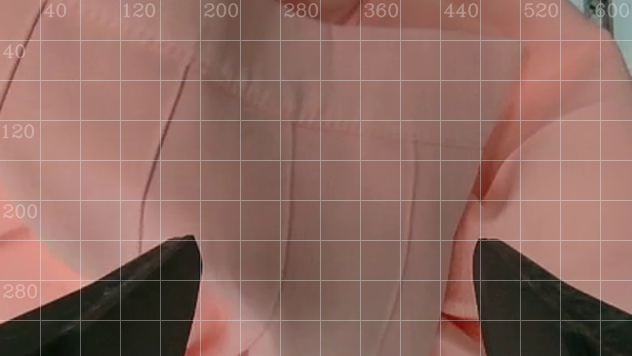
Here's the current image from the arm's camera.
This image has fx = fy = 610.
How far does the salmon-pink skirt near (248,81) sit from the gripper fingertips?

Estimated at 6.2 cm.

